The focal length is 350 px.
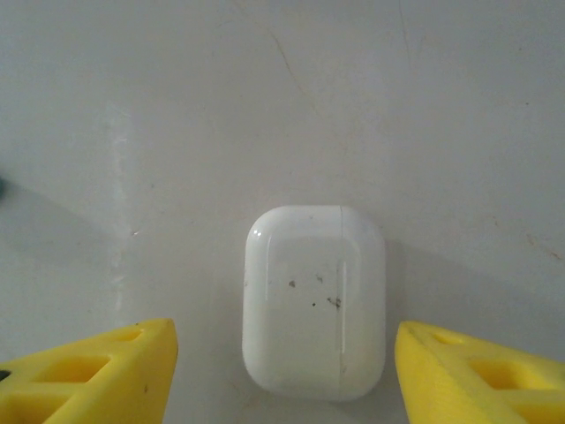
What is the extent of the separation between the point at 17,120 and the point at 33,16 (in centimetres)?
4.3

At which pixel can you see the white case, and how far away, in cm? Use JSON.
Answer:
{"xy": [313, 301], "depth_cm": 10.4}

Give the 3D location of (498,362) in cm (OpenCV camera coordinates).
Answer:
(4.4, 3.0, 6.9)

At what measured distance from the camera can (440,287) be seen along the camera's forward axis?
0.393 ft

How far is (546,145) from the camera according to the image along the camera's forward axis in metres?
0.122

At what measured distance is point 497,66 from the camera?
0.126m

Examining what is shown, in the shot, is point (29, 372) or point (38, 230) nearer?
point (29, 372)

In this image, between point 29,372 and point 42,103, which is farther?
point 42,103

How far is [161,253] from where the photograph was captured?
12.6 cm

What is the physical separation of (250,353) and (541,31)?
15.3 cm

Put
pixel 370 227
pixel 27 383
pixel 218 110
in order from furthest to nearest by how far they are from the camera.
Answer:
pixel 218 110 > pixel 370 227 > pixel 27 383

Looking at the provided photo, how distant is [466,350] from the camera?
7.2 centimetres

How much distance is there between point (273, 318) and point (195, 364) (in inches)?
1.55

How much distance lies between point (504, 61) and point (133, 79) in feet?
0.456

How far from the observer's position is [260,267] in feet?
0.350

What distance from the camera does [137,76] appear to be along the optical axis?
133mm

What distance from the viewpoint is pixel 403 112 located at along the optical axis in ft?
0.414

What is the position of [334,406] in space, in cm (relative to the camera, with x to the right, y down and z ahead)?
(1.8, 6.7, 11.8)
